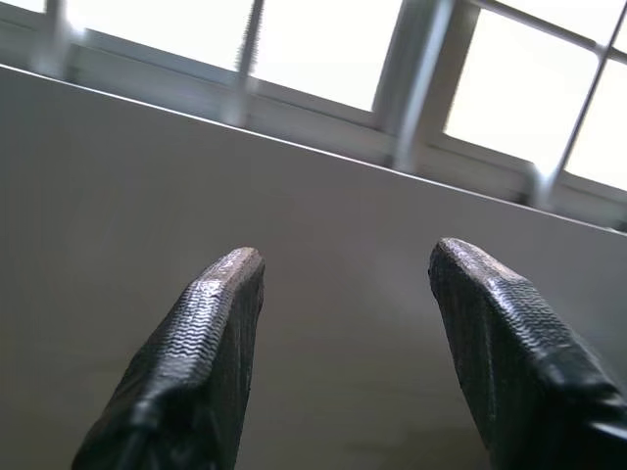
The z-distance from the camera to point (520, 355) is 6.0 cm.
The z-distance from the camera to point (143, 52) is 36.1 cm.
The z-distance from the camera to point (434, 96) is 42.7 cm.
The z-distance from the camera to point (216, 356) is 6.1 cm.
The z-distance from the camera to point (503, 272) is 7.8 cm.
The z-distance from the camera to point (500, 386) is 6.6 cm.
